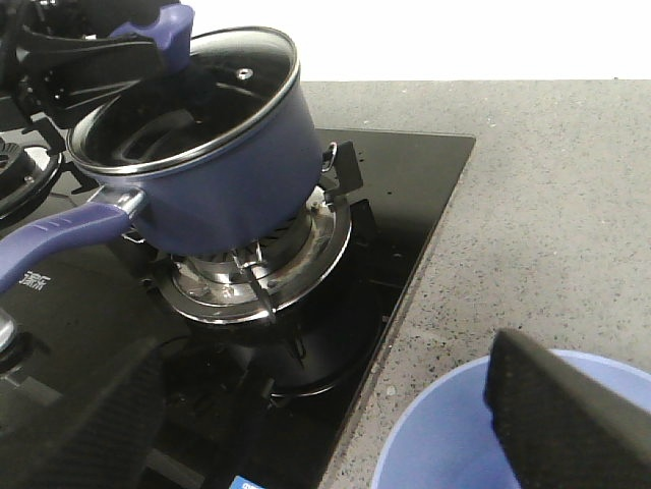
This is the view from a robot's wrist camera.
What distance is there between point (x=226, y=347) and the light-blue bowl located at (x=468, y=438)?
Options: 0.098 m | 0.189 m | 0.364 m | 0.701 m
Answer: 0.189 m
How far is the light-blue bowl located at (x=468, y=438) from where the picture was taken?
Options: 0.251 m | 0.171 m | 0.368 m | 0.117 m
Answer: 0.251 m
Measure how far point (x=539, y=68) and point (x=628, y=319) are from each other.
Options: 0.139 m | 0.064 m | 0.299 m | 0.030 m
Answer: 0.299 m
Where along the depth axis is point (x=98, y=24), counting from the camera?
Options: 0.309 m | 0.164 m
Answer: 0.309 m
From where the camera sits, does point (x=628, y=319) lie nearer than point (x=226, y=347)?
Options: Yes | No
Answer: Yes
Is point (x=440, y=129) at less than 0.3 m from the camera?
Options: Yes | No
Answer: No
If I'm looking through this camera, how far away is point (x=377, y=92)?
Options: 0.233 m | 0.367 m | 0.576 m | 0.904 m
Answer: 0.576 m
